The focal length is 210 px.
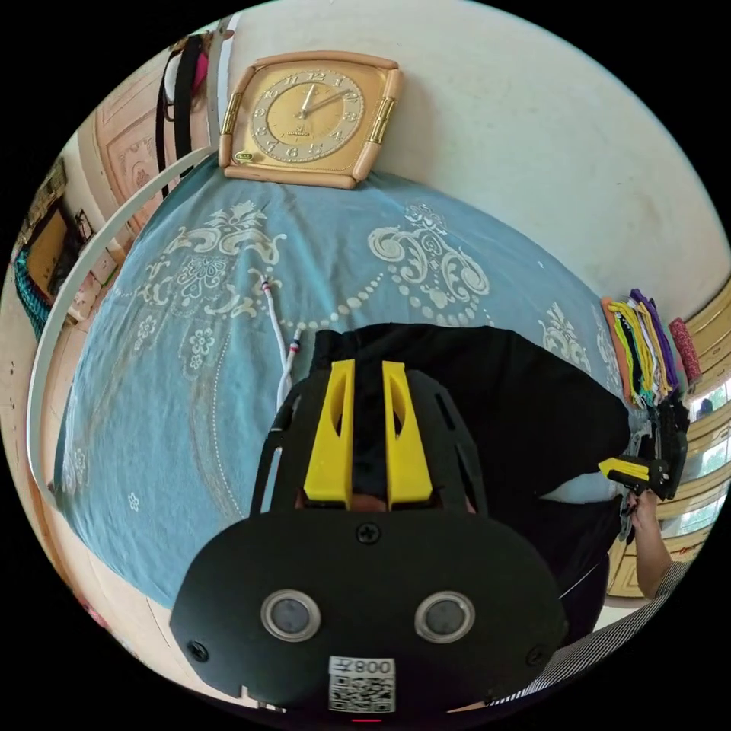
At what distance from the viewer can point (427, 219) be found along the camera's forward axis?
14.93 inches

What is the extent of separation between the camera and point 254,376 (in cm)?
22.2

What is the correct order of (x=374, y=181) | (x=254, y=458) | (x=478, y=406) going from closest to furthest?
(x=254, y=458), (x=478, y=406), (x=374, y=181)

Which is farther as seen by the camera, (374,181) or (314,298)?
(374,181)

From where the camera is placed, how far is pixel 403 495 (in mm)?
61

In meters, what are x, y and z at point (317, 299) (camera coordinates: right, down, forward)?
(-0.068, -0.095, 0.269)

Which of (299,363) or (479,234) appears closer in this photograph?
(299,363)

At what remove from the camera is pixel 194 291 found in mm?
234

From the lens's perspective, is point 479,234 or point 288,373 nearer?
point 288,373

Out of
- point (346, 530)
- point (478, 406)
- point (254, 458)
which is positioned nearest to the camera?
point (346, 530)

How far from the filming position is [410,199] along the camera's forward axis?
1.307 feet

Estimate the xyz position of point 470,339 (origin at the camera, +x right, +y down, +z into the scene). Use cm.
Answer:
(13.9, -4.4, 27.4)

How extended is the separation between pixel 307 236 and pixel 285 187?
0.19 metres

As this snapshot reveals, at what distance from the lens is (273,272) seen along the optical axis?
26.8 cm

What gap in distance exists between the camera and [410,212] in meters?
0.38

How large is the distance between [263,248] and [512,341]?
0.42 m

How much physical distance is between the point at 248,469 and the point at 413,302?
0.989 ft

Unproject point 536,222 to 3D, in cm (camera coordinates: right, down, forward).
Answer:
(52.6, -46.7, 44.5)

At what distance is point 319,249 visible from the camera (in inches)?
11.66

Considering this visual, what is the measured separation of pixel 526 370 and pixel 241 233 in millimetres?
528

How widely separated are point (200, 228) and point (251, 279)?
0.20 meters

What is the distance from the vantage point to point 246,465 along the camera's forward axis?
0.19 m

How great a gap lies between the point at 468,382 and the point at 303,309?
231 millimetres
